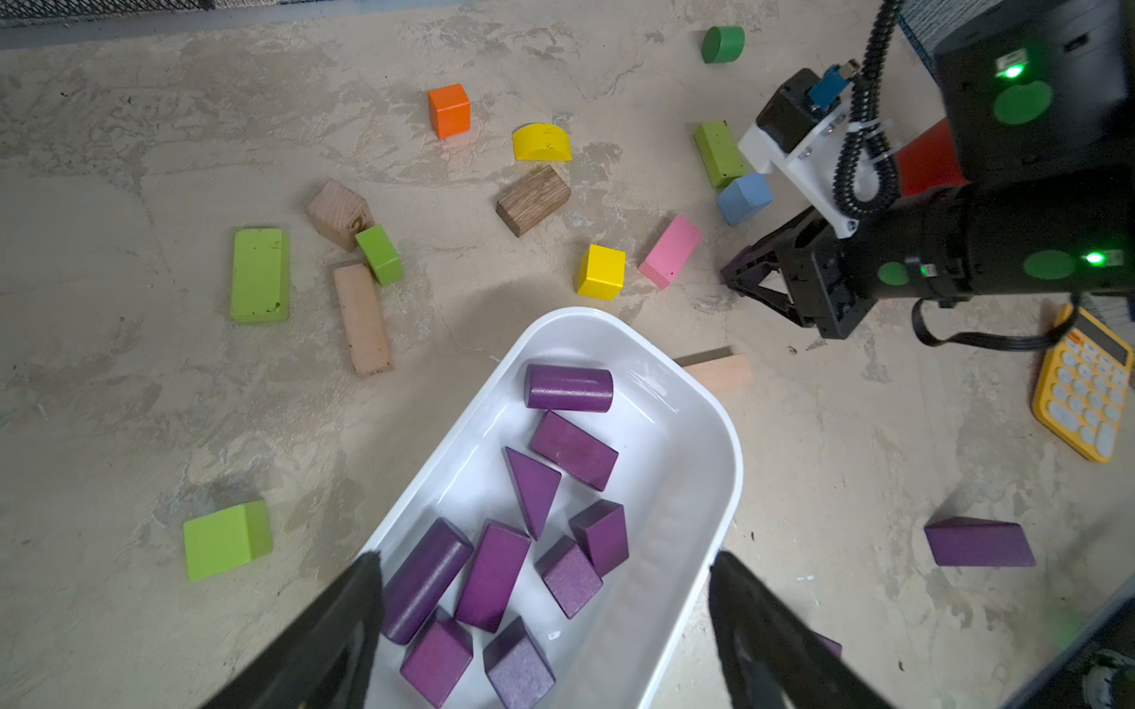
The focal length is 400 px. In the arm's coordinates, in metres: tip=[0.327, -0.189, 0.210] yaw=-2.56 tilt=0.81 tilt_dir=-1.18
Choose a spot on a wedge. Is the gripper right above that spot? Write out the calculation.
Wedge: at (532, 488)
Going straight down, the gripper lands at: (495, 514)
Gap right in the picture ~ 0.021 m
Gap up in the picture ~ 0.016 m
Picture right, in the arm's axes = (cos(yaw), sin(yaw)) = (cos(-2.56), sin(-2.56)) = (-0.836, -0.549)
Picture up, in the arm's axes = (-sin(yaw), cos(yaw)) = (0.549, -0.836)
Move = gap right * picture right + gap up * picture up = 0.021 * (-0.836, -0.549) + 0.016 * (0.549, -0.836) = (-0.009, -0.025) m
New position = tip + move = (0.327, -0.189) + (-0.009, -0.025) = (0.318, -0.214) m
Distance to move = sqrt((-0.009)**2 + (-0.025)**2) = 0.027 m
Lined up (within 0.02 m)? 0.027 >= 0.02, so no
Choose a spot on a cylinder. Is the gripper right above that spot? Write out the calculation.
Cylinder: at (568, 386)
Going straight down, the gripper lands at: (495, 514)
Gap right in the picture ~ 0.044 m
Gap up in the picture ~ 0.078 m
Picture right, in the arm's axes = (cos(yaw), sin(yaw)) = (cos(-2.56), sin(-2.56)) = (-0.836, -0.549)
Picture up, in the arm's axes = (-sin(yaw), cos(yaw)) = (0.549, -0.836)
Move = gap right * picture right + gap up * picture up = 0.044 * (-0.836, -0.549) + 0.078 * (0.549, -0.836) = (0.006, -0.089) m
New position = tip + move = (0.327, -0.189) + (0.006, -0.089) = (0.333, -0.278) m
Distance to move = sqrt(0.006**2 + (-0.089)**2) = 0.089 m
Lined up (within 0.02 m)? 0.089 >= 0.02, so no
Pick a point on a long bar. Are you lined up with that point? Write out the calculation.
Long bar: at (424, 579)
Going straight down, the gripper lands at: (495, 514)
Gap right in the picture ~ -0.040 m
Gap up in the picture ~ -0.030 m
Picture right, in the arm's axes = (cos(yaw), sin(yaw)) = (cos(-2.56), sin(-2.56)) = (-0.836, -0.549)
Picture up, in the arm's axes = (-sin(yaw), cos(yaw)) = (0.549, -0.836)
Move = gap right * picture right + gap up * picture up = -0.040 * (-0.836, -0.549) + (-0.030) * (0.549, -0.836) = (0.017, 0.047) m
New position = tip + move = (0.327, -0.189) + (0.017, 0.047) = (0.344, -0.142) m
Distance to move = sqrt(0.017**2 + 0.047**2) = 0.050 m
Lined up (within 0.02 m)? 0.050 >= 0.02, so no
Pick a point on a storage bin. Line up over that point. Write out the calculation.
Storage bin: at (706, 429)
Going straight down, the gripper lands at: (495, 514)
Gap right in the picture ~ 0.135 m
Gap up in the picture ~ 0.050 m
Picture right, in the arm's axes = (cos(yaw), sin(yaw)) = (cos(-2.56), sin(-2.56)) = (-0.836, -0.549)
Picture up, in the arm's axes = (-sin(yaw), cos(yaw)) = (0.549, -0.836)
Move = gap right * picture right + gap up * picture up = 0.135 * (-0.836, -0.549) + 0.050 * (0.549, -0.836) = (-0.085, -0.116) m
New position = tip + move = (0.327, -0.189) + (-0.085, -0.116) = (0.242, -0.305) m
Distance to move = sqrt((-0.085)**2 + (-0.116)**2) = 0.144 m
Lined up already (within 0.02 m)? 0.144 >= 0.02, so no
